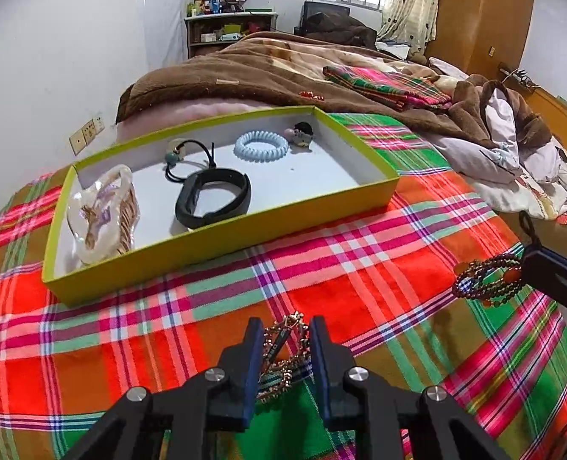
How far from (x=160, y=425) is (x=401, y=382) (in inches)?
5.00

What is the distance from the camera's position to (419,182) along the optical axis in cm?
25.3

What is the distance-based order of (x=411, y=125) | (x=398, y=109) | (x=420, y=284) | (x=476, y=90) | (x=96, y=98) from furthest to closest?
(x=96, y=98) → (x=476, y=90) → (x=398, y=109) → (x=411, y=125) → (x=420, y=284)

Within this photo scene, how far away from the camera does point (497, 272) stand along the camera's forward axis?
0.178m

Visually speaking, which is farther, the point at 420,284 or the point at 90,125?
the point at 90,125

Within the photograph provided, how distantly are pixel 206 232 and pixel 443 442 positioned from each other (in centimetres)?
14.6

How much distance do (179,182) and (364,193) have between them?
0.523ft

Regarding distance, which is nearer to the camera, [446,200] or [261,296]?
[261,296]

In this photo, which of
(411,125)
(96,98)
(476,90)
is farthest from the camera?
(96,98)

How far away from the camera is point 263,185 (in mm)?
223

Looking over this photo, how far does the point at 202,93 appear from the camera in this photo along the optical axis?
0.388m

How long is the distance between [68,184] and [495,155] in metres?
0.806

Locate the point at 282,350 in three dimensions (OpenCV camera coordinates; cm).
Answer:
(-0.1, 6.5, 13.0)

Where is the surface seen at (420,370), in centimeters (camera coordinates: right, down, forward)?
(8.3, 8.2, 12.4)

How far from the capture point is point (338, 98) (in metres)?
0.518

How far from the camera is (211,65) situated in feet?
1.470

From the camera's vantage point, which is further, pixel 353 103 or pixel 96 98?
pixel 96 98

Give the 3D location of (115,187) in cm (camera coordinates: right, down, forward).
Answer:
(-12.5, -3.5, 16.4)

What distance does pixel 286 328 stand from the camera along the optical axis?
13.3 centimetres

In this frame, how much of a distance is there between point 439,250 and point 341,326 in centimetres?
11.4

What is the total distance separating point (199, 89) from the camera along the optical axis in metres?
0.384

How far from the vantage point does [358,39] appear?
1.739 meters

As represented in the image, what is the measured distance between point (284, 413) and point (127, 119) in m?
0.506
